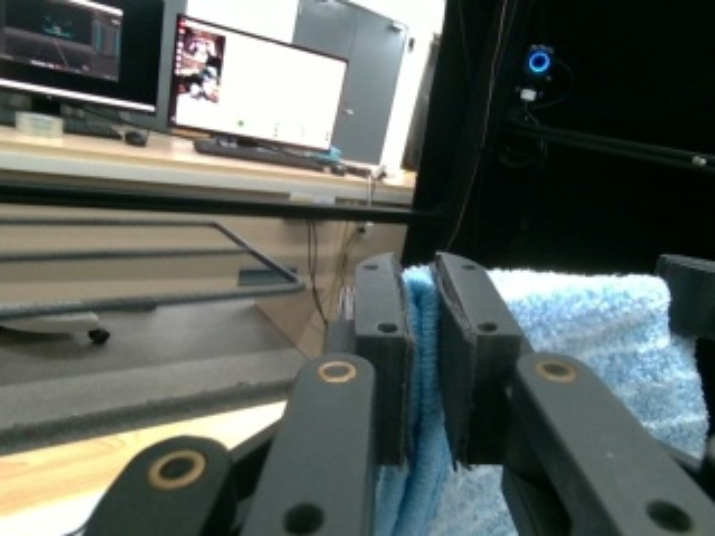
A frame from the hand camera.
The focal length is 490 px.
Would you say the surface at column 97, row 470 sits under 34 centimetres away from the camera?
nope
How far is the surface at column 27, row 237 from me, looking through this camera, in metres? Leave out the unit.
1.225
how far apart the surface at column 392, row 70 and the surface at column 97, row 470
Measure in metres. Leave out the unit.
5.437
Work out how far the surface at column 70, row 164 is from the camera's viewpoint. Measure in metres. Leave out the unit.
1.166
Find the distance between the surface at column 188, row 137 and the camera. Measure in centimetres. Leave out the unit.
174.3
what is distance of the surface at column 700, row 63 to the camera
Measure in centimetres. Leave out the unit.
112.8
